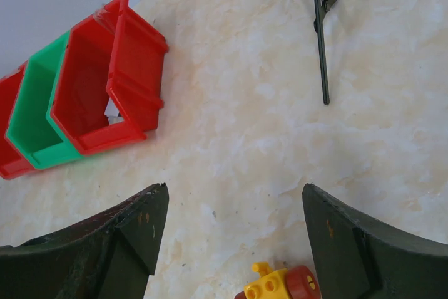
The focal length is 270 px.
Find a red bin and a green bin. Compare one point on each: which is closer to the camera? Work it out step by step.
Red bin: pixel (117, 48), depth ≈ 30.2 cm
Green bin: pixel (34, 135), depth ≈ 41.7 cm
Depths: 30.2 < 41.7
Closer to the camera: red bin
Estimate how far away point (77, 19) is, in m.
0.503
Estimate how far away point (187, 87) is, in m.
0.341
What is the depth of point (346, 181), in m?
0.213
